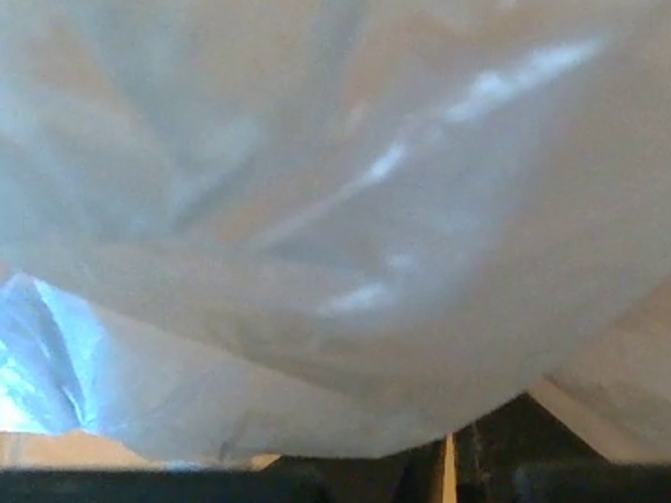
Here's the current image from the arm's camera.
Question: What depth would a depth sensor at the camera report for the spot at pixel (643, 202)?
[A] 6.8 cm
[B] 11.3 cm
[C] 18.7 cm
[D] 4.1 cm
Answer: [B]

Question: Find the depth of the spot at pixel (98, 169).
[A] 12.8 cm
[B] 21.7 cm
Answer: [A]

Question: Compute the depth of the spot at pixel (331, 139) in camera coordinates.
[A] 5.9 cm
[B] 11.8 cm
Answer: [B]

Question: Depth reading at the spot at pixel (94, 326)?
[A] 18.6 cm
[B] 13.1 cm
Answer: [B]

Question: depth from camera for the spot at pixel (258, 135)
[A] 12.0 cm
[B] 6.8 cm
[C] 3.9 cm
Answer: [A]

